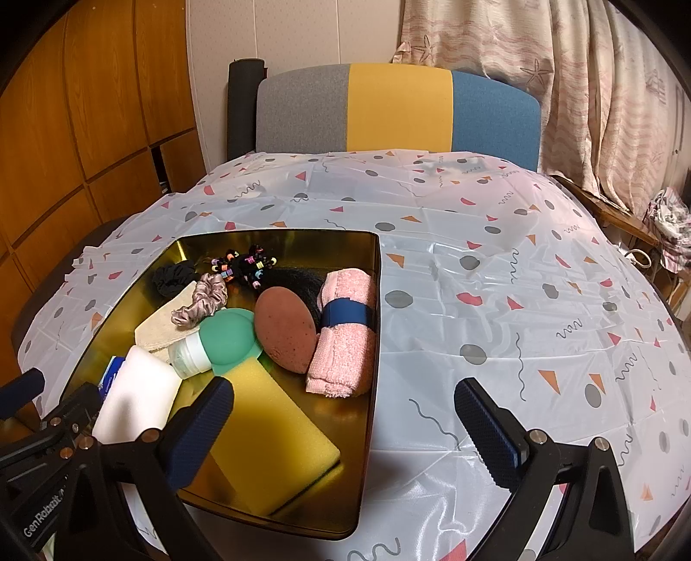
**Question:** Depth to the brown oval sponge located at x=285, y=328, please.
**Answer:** 19.5 cm

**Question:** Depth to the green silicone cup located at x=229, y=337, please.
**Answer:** 21.1 cm

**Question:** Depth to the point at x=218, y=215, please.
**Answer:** 43.9 cm

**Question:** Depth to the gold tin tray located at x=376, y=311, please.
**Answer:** 21.1 cm

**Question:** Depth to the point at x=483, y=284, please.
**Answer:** 30.3 cm

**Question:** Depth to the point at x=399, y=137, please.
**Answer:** 80.5 cm

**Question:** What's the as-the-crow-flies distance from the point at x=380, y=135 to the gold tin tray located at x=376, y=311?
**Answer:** 85.9 cm

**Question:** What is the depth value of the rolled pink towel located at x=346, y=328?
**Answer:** 20.1 cm

